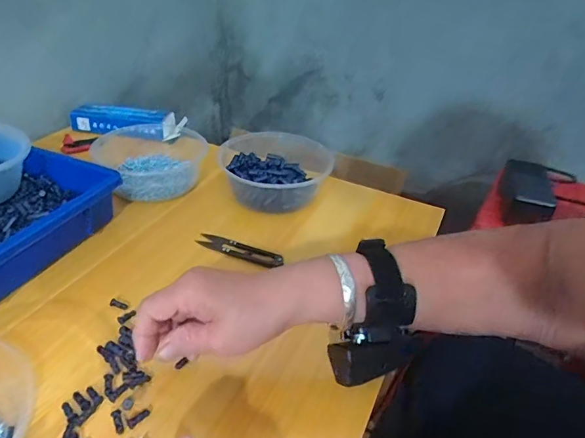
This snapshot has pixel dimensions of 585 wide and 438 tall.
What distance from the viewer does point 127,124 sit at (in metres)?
0.686

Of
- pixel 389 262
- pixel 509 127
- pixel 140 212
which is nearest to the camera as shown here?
pixel 389 262

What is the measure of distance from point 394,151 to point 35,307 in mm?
904

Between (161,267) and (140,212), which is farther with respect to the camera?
(140,212)

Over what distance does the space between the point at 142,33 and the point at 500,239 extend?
842mm

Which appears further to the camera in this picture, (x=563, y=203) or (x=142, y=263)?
(x=563, y=203)

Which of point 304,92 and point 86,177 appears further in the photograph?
point 304,92

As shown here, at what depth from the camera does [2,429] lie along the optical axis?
286 millimetres

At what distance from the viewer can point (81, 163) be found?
496mm

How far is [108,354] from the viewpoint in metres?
0.350

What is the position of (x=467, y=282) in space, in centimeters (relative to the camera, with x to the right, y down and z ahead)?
(11.9, 4.4, 31.3)

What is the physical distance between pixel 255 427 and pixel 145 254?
0.228m

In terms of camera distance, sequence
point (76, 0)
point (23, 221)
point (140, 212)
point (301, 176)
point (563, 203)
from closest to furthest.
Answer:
1. point (23, 221)
2. point (140, 212)
3. point (301, 176)
4. point (563, 203)
5. point (76, 0)

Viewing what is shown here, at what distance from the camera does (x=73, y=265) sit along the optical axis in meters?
0.445

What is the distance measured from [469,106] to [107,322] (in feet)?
2.643

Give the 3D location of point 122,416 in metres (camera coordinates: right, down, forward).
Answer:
(-0.122, 0.142, 0.309)

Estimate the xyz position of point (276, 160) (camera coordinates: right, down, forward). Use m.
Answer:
(-0.022, -0.079, 0.596)

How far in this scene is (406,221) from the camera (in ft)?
1.888

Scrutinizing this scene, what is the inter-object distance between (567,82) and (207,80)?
73.9 centimetres

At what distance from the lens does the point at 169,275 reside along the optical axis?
437mm

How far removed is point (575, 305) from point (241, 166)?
15.21 inches

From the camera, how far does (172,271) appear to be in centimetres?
44.4

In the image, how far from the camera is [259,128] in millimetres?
1213
